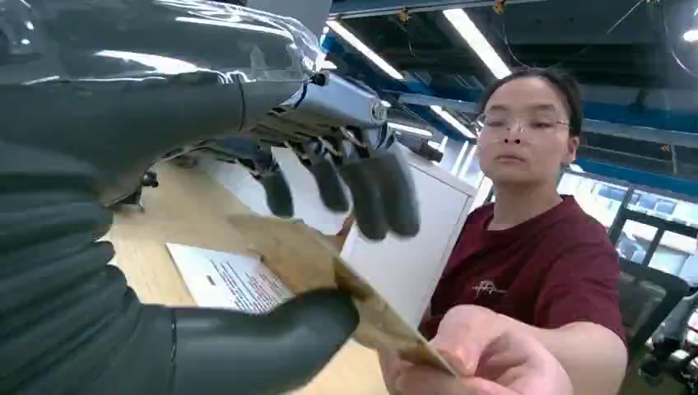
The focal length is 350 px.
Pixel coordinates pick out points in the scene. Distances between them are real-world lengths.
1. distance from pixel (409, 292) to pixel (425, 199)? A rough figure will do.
13 cm.
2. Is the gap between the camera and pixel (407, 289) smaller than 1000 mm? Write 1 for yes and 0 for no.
1
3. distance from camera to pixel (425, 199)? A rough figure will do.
46 cm.
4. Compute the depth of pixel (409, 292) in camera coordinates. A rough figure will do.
49 cm.
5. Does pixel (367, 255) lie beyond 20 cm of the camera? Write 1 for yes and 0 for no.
1
